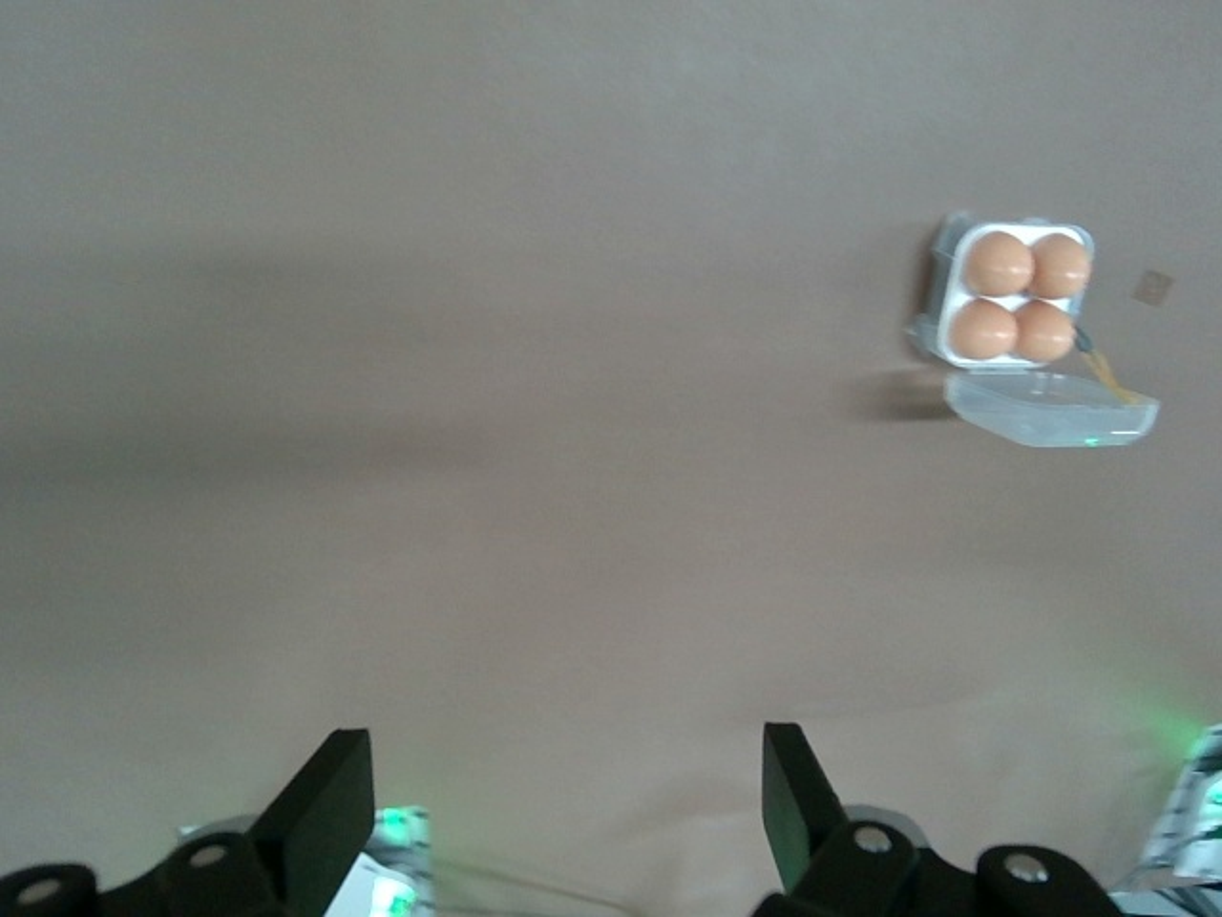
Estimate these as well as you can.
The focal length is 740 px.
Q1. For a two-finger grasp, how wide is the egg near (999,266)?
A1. Approximately 0.043 m

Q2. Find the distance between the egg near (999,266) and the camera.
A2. Approximately 0.485 m

